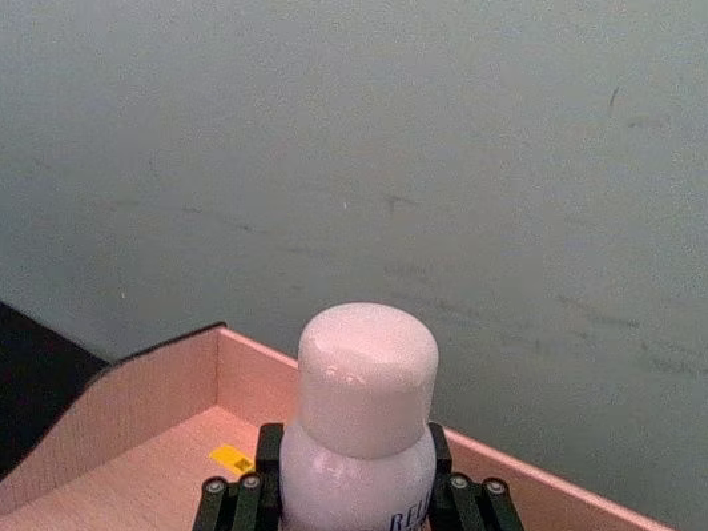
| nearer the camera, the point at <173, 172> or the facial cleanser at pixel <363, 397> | facial cleanser at pixel <363, 397> |
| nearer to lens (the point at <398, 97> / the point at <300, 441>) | point at <300, 441> |
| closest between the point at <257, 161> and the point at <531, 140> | point at <531, 140> |
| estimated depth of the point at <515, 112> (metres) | 0.276 |
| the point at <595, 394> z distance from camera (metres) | 0.287 |
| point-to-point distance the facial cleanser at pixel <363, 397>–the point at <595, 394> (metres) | 0.217 |
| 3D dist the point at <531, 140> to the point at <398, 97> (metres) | 0.080 |
